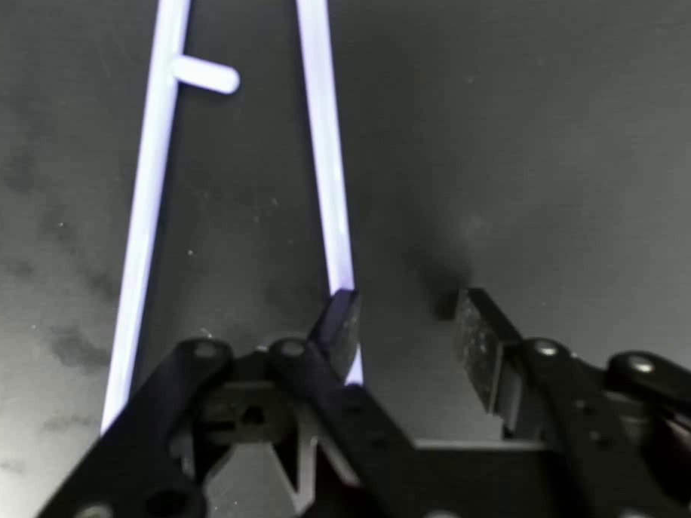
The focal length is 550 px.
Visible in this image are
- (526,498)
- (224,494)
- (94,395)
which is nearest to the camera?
(526,498)

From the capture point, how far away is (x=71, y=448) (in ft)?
0.62

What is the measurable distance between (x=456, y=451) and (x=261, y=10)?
109 mm

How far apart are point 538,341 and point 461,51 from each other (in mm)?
75

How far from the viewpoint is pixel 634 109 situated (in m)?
0.15

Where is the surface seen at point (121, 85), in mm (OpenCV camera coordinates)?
(-58, -45, 139)

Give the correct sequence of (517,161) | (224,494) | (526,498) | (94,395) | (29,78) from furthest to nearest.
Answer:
(94,395), (517,161), (29,78), (224,494), (526,498)

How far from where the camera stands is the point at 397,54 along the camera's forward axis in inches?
5.59

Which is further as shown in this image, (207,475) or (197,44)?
(197,44)

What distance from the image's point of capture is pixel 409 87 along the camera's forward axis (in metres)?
0.15

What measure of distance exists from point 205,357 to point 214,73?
0.07 m

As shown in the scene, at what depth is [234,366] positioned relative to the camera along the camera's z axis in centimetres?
11.6

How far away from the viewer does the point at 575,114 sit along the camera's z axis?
0.15 meters

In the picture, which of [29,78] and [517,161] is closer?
[29,78]

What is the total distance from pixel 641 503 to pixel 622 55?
115 mm

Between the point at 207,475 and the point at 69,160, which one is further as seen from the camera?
the point at 69,160

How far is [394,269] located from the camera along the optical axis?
0.552ft

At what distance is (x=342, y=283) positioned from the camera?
0.544ft

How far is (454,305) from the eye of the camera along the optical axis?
0.17 meters

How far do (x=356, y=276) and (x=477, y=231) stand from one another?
38 mm

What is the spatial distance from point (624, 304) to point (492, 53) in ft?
0.30

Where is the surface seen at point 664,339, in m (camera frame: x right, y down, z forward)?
(0.103, 0.026, 0.188)

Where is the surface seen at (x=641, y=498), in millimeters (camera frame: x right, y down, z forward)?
(39, 32, 76)
